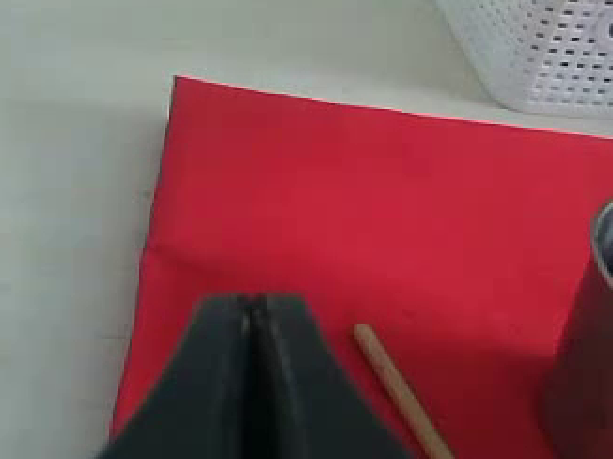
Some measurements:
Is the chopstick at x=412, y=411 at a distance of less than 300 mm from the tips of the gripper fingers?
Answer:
yes
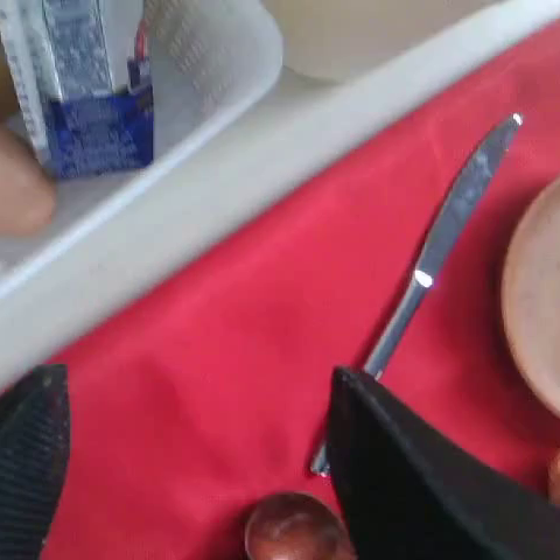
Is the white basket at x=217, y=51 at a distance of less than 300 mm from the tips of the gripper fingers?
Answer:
yes
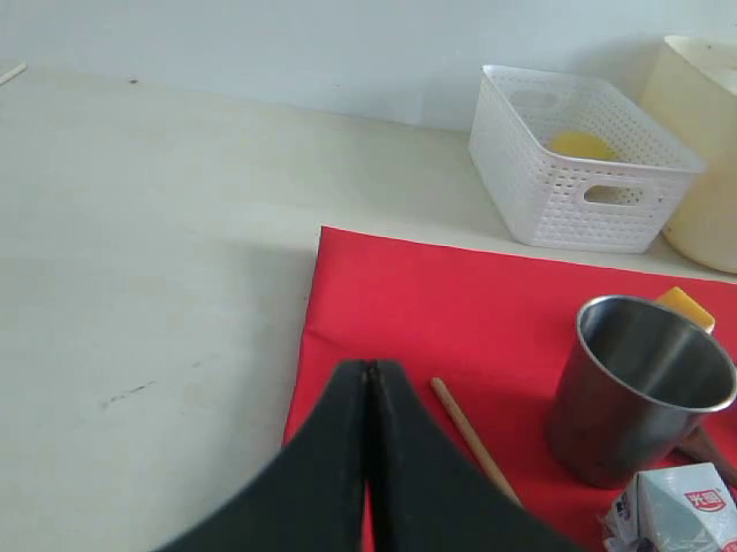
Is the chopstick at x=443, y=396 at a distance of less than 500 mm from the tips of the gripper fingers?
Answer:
yes
